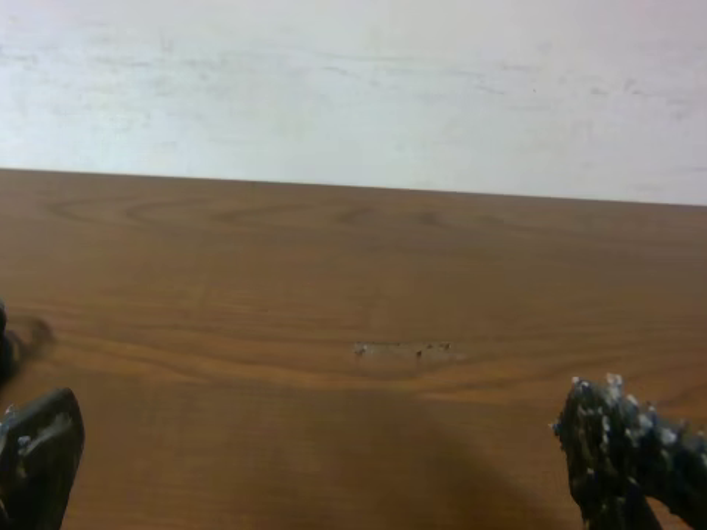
camera range to point column 279, row 446:
279 millimetres
farther item, point column 56, row 482 vs point column 321, row 72:
point column 321, row 72
sensor-to-point column 122, row 485 distance:
249 millimetres
